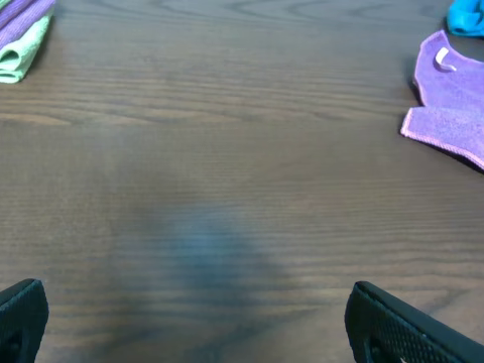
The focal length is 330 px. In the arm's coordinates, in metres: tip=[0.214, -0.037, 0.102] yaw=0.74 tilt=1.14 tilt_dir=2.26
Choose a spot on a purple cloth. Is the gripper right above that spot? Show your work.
Purple cloth: pixel (464, 121)
Where the gripper would land: below the picture
Offset right in the picture ≈ 0.304 m
Offset up in the picture ≈ 0.240 m
Picture right, in the arm's axes = (cos(yaw), sin(yaw)) = (cos(0.74), sin(0.74)) = (0.738, 0.674)
Picture up, in the arm's axes = (-sin(yaw), cos(yaw)) = (-0.674, 0.738)
Move = offset right × picture right + offset up × picture up = 0.304 × (0.738, 0.674) + 0.240 × (-0.674, 0.738) = (0.063, 0.382) m
New position = tip + move = (0.214, -0.037) + (0.063, 0.382) = (0.277, 0.345) m
Distance to move = √(0.063² + 0.382²) = 0.387 m
Lined up (within 0.02 m)? 0.387 ≥ 0.02, so no
